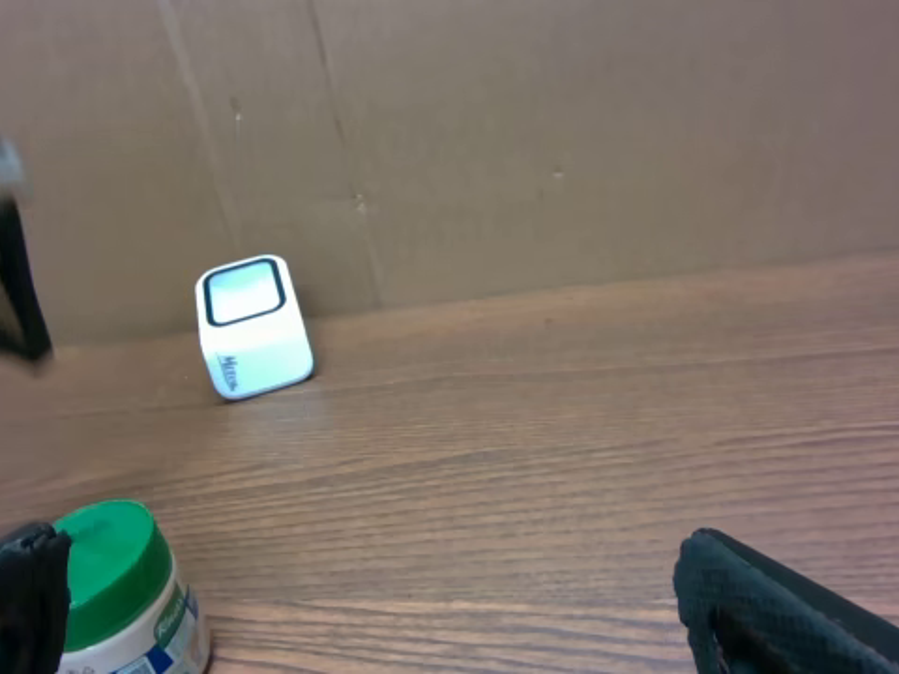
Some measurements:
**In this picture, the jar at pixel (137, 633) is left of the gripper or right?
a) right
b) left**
b

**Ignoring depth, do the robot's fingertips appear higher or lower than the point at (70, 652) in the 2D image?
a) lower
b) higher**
b

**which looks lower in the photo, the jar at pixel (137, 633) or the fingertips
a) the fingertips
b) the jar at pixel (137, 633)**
b

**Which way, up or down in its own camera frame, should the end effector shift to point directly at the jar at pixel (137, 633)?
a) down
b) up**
a

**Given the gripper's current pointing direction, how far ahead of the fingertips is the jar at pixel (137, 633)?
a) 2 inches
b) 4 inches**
b

